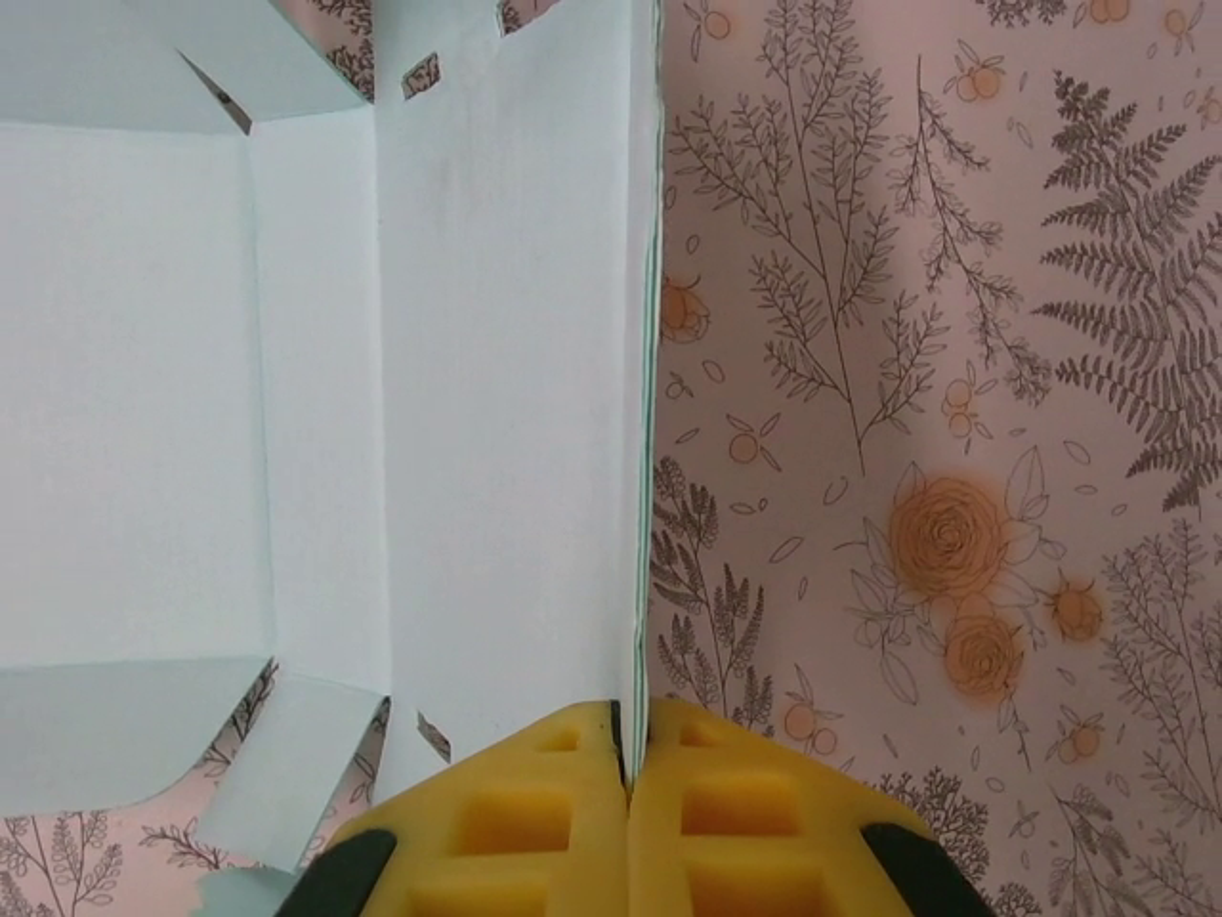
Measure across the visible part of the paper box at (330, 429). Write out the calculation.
True size: about 17.3 cm
Edge pixels: (330, 65), (330, 795)
Size in the image = 795 - 65 = 730 px
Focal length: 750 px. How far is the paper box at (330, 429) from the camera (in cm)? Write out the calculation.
Depth = focal length * true size / size in the image = 750 * 17.3 / 730 = 17.8 cm
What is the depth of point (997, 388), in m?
0.250
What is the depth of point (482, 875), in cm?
5.7
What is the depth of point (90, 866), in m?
0.201
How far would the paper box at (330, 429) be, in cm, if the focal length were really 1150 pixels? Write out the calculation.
Depth = focal length * true size / size in the image = 1150 * 17.3 / 730 = 27.3 cm
